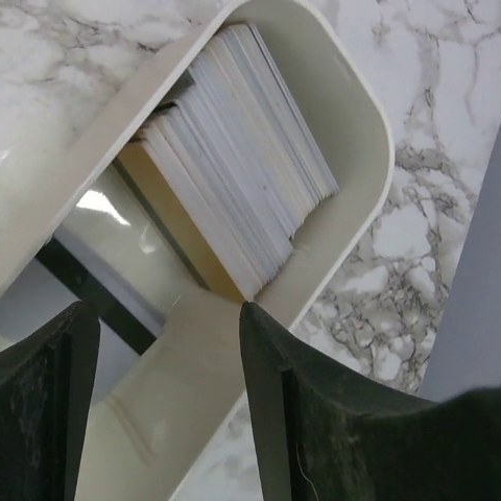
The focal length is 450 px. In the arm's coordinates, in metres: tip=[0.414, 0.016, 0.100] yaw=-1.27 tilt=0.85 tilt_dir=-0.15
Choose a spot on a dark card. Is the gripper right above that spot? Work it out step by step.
Dark card: pixel (93, 287)
Spot straight below the gripper: (101, 274)
Error right in the image ≈ -0.004 m
Error up in the image ≈ -0.006 m
Image right, in the arm's axes = (cos(yaw), sin(yaw)) = (cos(-1.27), sin(-1.27)) = (0.296, -0.955)
Image up, in the arm's axes = (-sin(yaw), cos(yaw)) = (0.955, 0.296)
Move = error right × image right + error up × image up = -0.004 × (0.296, -0.955) + (-0.006) × (0.955, 0.296) = (-0.007, 0.002) m
Target = tip + move = (0.414, 0.016) + (-0.007, 0.002) = (0.407, 0.018) m
Distance to move = √((-0.007)² + 0.002²) = 0.007 m
Lined up (within 0.02 m)? 0.007 < 0.02, so yes
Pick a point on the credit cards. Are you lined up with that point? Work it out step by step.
Credit cards: pixel (239, 157)
Spot straight below the gripper: (101, 274)
Error right in the image ≈ 0.043 m
Error up in the image ≈ 0.053 m
Image right, in the arm's axes = (cos(yaw), sin(yaw)) = (cos(-1.27), sin(-1.27)) = (0.296, -0.955)
Image up, in the arm's axes = (-sin(yaw), cos(yaw)) = (0.955, 0.296)
Move = error right × image right + error up × image up = 0.043 × (0.296, -0.955) + 0.053 × (0.955, 0.296) = (0.063, -0.025) m
Target = tip + move = (0.414, 0.016) + (0.063, -0.025) = (0.477, -0.009) m
Distance to move = √(0.063² + (-0.025)²) = 0.068 m
Lined up (within 0.02 m)? 0.068 ≥ 0.02, so no
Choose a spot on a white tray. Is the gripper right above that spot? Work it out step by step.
White tray: pixel (364, 136)
Spot straight below the gripper: (101, 274)
Error right in the image ≈ 0.100 m
Error up in the image ≈ 0.062 m
Image right, in the arm's axes = (cos(yaw), sin(yaw)) = (cos(-1.27), sin(-1.27)) = (0.296, -0.955)
Image up, in the arm's axes = (-sin(yaw), cos(yaw)) = (0.955, 0.296)
Move = error right × image right + error up × image up = 0.100 × (0.296, -0.955) + 0.062 × (0.955, 0.296) = (0.089, -0.077) m
Target = tip + move = (0.414, 0.016) + (0.089, -0.077) = (0.503, -0.061) m
Distance to move = √(0.089² + (-0.077)²) = 0.118 m
Lined up (within 0.02 m)? 0.118 ≥ 0.02, so no
